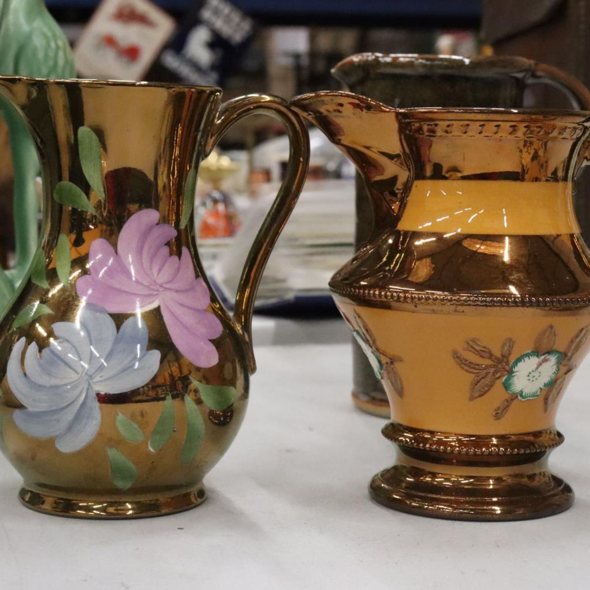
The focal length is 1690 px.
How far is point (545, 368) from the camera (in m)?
0.630
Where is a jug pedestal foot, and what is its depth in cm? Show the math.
Location: (473, 476)
Edge pixels: (377, 474), (568, 485)
Span in the image = √((568 − 377)² + (485 − 474)²) = 191 px
True span ≈ 7.2 cm
Depth = focal length × true span / span in the image = 1690 × 7.2 / 191 = 63.7 cm
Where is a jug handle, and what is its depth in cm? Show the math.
Location: (278, 205)
Edge pixels: (251, 372), (273, 97)
Span in the image = √((273 − 251)² + (372 − 97)²) = 276 px
True span ≈ 10.9 cm
Depth = focal length × true span / span in the image = 1690 × 10.9 / 276 = 66.7 cm
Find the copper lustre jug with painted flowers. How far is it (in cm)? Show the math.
Location: (125, 303)
Edge pixels: (103, 515), (146, 83)
Span in the image = √((146 − 103)² + (515 − 83)²) = 434 px
True span ≈ 16.0 cm
Depth = focal length × true span / span in the image = 1690 × 16.0 / 434 = 62.3 cm
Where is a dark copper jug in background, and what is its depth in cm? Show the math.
Location: (435, 93)
Edge pixels: (353, 398), (465, 58)
Span in the image = √((465 − 353)² + (398 − 58)²) = 358 px
True span ≈ 16.5 cm
Depth = focal length × true span / span in the image = 1690 × 16.5 / 358 = 77.9 cm
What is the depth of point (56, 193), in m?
0.632
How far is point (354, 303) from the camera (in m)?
0.640
